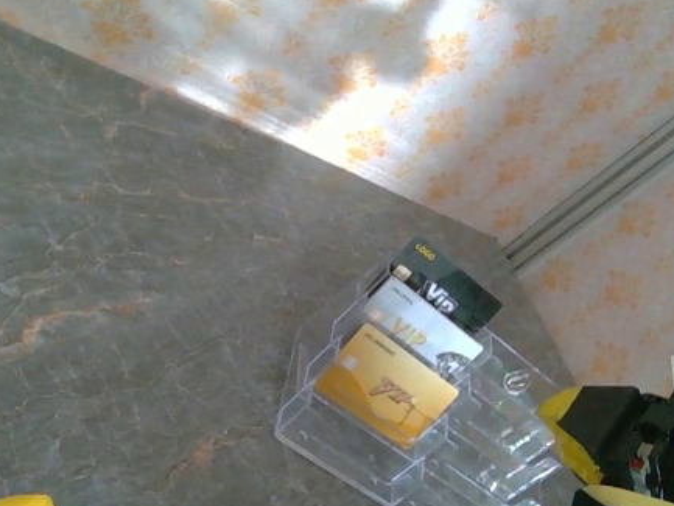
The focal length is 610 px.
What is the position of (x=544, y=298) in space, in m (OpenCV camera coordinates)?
(0.293, 0.065, 0.881)

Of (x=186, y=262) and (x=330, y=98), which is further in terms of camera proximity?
(x=330, y=98)

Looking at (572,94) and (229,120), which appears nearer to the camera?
(229,120)

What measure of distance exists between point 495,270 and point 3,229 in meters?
0.622

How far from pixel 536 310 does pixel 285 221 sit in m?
0.430

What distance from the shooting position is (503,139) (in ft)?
2.437

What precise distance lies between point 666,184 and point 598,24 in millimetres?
257

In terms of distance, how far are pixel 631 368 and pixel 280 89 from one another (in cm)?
54.5

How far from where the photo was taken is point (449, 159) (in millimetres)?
744

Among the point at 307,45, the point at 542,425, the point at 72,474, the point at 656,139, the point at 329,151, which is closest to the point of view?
the point at 72,474

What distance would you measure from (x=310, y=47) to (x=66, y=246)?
31.3cm

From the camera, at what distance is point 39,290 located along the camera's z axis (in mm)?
331

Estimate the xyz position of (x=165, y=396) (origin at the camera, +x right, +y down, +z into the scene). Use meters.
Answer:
(-0.098, 0.082, 0.342)

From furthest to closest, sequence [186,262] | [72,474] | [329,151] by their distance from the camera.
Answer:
[329,151]
[186,262]
[72,474]

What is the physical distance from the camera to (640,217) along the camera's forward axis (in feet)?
2.663

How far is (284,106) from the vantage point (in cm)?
61.4

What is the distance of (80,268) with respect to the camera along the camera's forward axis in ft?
1.183

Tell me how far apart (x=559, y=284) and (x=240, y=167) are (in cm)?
52.2

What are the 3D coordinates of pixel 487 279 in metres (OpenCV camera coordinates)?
(0.189, 0.034, 0.780)

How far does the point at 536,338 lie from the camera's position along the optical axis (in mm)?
764

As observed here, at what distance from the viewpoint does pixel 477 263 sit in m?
0.787

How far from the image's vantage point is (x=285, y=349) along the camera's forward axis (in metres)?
0.438

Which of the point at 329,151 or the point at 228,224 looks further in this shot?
the point at 329,151
